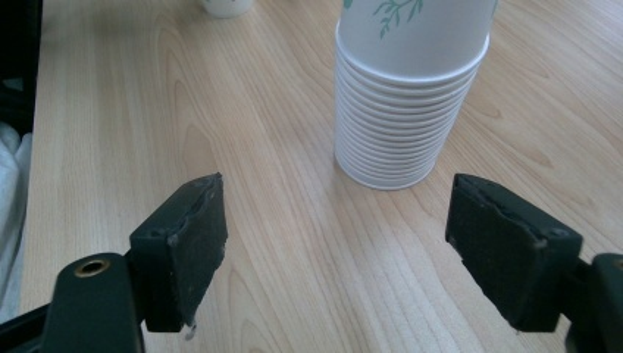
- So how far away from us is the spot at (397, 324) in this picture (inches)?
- 6.8 in
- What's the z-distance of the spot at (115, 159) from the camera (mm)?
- 247 mm
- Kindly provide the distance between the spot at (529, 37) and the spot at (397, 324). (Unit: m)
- 0.285 m
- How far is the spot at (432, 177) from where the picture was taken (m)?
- 0.222 m
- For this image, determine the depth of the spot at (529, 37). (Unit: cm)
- 29.2 cm
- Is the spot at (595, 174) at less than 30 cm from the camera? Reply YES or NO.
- YES
